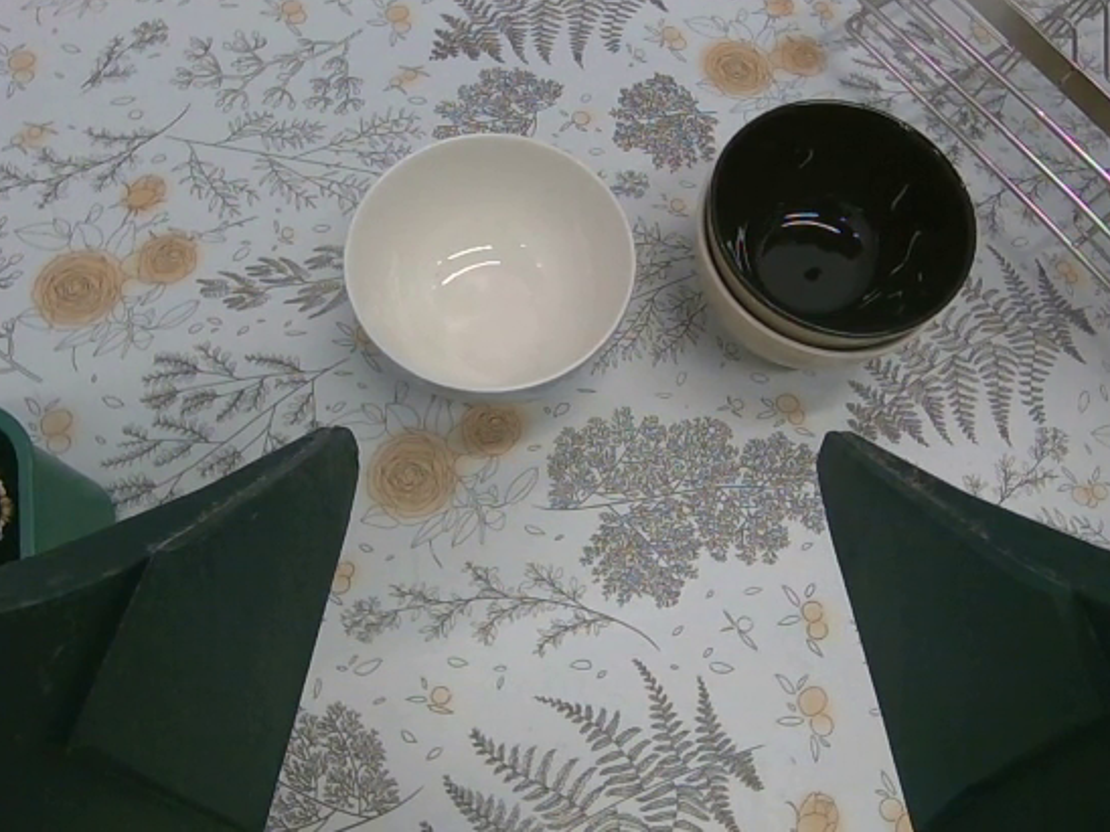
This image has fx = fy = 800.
Depth to the white bowl located at (491, 256), please. Report lengths in centimetres. No need to be exact. Say it as you would aloud. -> Thirty-seven centimetres
check: width of the white bowl located at (491, 256) < 6 centimetres? Answer yes or no. -> No
